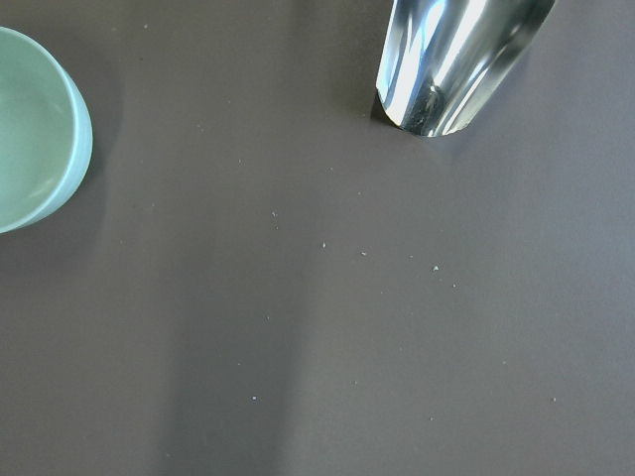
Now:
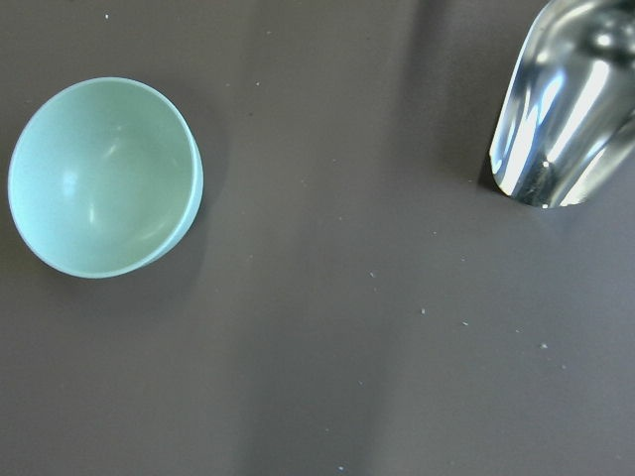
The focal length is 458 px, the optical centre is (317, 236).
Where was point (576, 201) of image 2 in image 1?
[462, 127]
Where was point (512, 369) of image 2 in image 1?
[408, 292]
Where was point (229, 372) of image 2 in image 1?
[141, 319]
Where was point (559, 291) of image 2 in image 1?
[448, 216]
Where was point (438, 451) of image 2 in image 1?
[344, 373]
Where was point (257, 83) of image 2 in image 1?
[144, 25]
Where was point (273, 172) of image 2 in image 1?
[168, 117]
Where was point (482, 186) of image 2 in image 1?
[375, 120]
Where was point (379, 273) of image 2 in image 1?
[280, 211]
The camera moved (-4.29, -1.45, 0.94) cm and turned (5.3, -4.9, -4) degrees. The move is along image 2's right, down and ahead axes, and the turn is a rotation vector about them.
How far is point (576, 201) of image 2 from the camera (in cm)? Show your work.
Match in image 1: (462, 127)
Lens distortion: small
Corrected for the turn = (462, 127) rotated by (-5.3, 4.9, 4) degrees = (510, 180)
Shift in x = 510 - 576 = -66 px
Pixels from centre = 510 - 317 = 193 px
Depth = (focal length * move right - pixels from centre * move ahead) / shift = (458 * (-4.29) - 193 * 0.94) / (-66) = (-1964.82 - 181.42) / (-66) = -2146.24 / (-66) = 32.5 cm
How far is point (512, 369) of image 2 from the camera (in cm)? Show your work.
Match in image 1: (408, 292)
Lens distortion: small
Corrected for the turn = (408, 292) rotated by (-5.3, 4.9, 4) degrees = (446, 345)
Shift in x = 446 - 512 = -66 px
Pixels from centre = 446 - 317 = 129 px
Depth = (focal length * move right - pixels from centre * move ahead) / shift = (458 * (-4.29) - 129 * 0.94) / (-66) = (-1964.82 - 121.26) / (-66) = -2086.08 / (-66) = 31.6 cm
